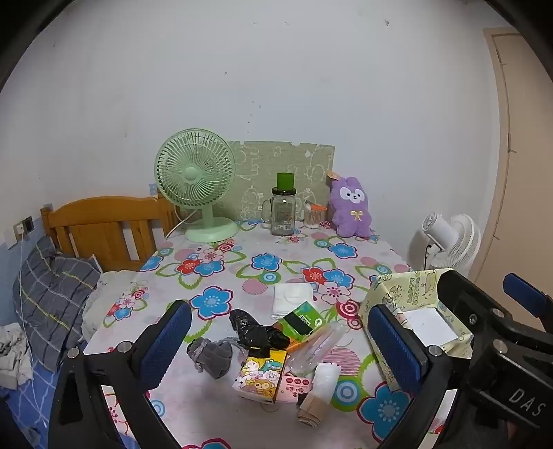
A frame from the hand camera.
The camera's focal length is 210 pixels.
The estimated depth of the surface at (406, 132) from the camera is 649 millimetres.
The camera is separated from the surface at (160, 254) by 522 millimetres.
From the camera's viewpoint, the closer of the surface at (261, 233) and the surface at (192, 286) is the surface at (192, 286).
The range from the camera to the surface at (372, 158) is 696 millimetres.
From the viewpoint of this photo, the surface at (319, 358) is 265 millimetres away.
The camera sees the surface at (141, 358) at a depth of 57 millimetres.
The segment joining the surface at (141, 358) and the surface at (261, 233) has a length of 612 millimetres.
